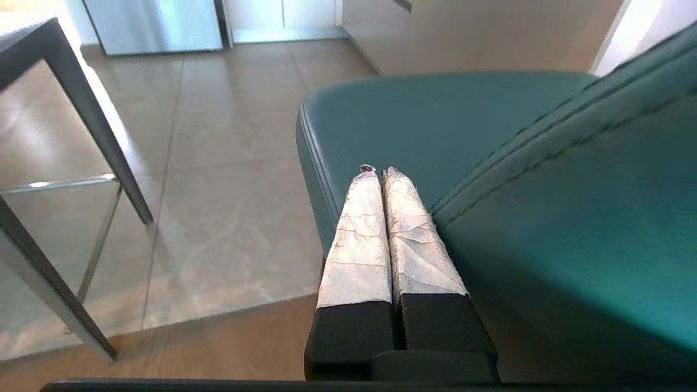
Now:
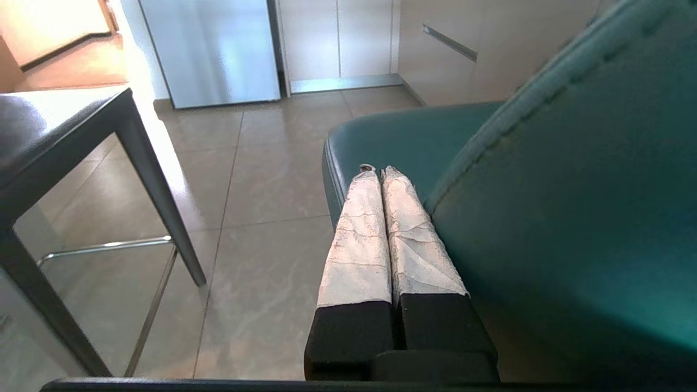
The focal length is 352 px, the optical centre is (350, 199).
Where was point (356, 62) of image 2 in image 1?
[301, 14]
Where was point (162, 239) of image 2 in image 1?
[105, 178]
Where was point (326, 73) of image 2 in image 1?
[269, 23]
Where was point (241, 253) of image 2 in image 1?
[187, 194]
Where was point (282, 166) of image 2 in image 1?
[226, 114]
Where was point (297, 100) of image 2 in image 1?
[240, 51]
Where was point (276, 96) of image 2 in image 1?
[218, 45]
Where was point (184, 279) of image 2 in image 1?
[130, 218]
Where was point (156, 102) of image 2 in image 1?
[83, 48]
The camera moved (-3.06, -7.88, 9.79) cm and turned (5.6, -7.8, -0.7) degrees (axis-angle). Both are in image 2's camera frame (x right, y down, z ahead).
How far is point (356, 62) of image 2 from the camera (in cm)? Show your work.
Same point in image 1: (301, 14)
Lens distortion: small
With the camera's turn undone = (301, 14) rotated by (-5.6, 7.8, 0.7) degrees = (352, 57)
Parallax in y = 57 - 62 = -5 px, too small to triangulate
Estimated depth ≈ 218.4 cm
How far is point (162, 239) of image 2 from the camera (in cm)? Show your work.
Same point in image 1: (105, 178)
Lens distortion: small
With the camera's turn undone = (105, 178) rotated by (-5.6, 7.8, 0.7) degrees = (171, 210)
Parallax in y = 210 - 239 = -29 px
Pixels from centre = 210 - 199 = 11 px
Depth = (focal length * move down - pixels from centre * move ahead) / parallax = (352 * (-7.88) - 11 * 9.79) / (-29) = (-2773.76 - 107.69) / (-29) = -2881.45 / (-29) = 99.4 cm
